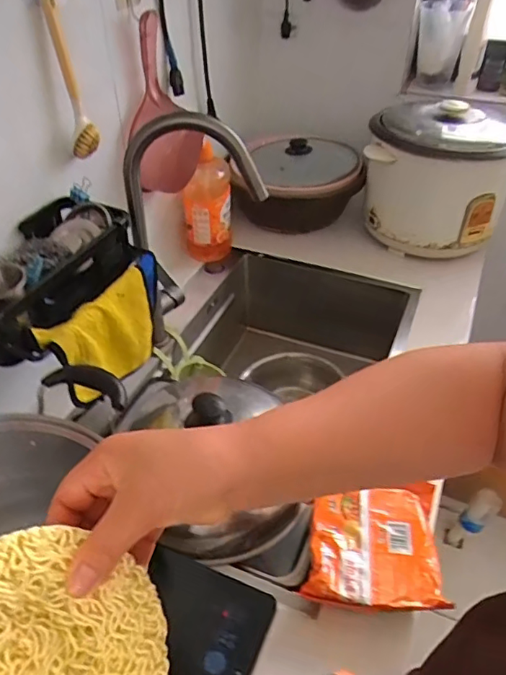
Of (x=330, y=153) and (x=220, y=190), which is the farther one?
(x=330, y=153)

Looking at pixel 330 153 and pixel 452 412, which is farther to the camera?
pixel 330 153

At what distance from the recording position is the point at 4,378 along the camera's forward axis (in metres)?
0.666

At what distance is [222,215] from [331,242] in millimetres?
276

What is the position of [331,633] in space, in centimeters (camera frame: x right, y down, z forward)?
(8.7, 32.6, 58.7)

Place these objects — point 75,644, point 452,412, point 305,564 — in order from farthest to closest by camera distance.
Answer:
1. point 305,564
2. point 452,412
3. point 75,644

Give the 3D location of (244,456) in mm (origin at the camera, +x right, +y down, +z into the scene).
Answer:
(-5, 69, 308)

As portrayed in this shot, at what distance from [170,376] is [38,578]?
628mm

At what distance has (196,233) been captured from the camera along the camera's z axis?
3.550 ft

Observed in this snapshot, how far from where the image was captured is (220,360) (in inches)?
51.15

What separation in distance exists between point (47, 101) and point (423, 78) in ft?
2.904

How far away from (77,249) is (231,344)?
606mm

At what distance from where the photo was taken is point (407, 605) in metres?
0.559

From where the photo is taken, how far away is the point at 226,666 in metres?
0.505

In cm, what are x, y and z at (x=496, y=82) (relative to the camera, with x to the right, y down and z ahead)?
(56.6, -59.3, 124.2)

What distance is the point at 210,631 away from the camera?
20.73 inches

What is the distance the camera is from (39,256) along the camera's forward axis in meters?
0.662

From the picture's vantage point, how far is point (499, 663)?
0.256m

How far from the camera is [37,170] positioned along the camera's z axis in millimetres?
768

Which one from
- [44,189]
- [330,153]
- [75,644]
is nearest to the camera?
[75,644]

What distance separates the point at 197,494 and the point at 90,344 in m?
0.361

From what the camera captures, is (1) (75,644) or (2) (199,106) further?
(2) (199,106)

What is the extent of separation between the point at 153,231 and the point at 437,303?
0.588 metres
